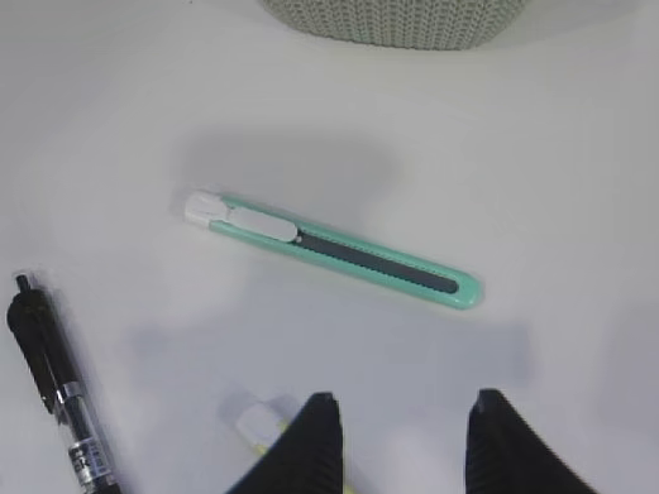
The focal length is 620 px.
> Please say distance from gripper finger tip until the teal utility knife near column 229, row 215.
[A] 10.3 centimeters
[B] 16.5 centimeters
[B]
> Tell me how far into the scene the sage-green basket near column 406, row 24 sits, measured from the camera.
[A] 110.8 centimeters
[B] 223.9 centimeters
[C] 27.1 centimeters
[D] 54.8 centimeters
[C]
> If the end effector should aim straight at the sage-green basket, what in-plane move is needed?
[A] right 0.6 centimeters, down 6.2 centimeters
[B] right 0.6 centimeters, up 6.2 centimeters
[B]
